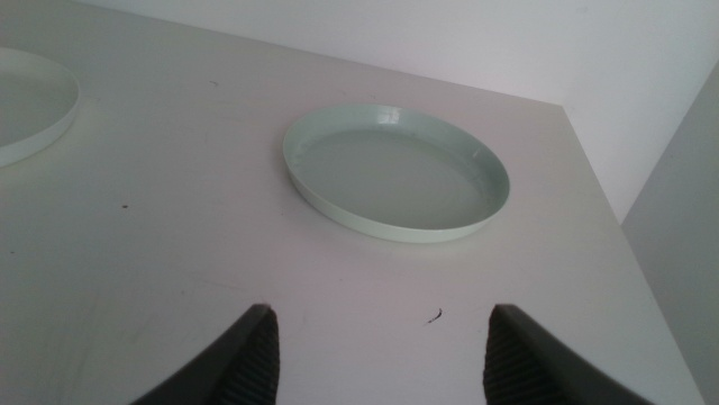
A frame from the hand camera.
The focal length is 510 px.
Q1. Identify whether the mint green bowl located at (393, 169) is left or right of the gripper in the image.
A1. Right, that's it.

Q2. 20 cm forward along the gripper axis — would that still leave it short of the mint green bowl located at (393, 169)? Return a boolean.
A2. true

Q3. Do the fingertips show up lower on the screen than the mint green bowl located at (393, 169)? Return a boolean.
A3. True.

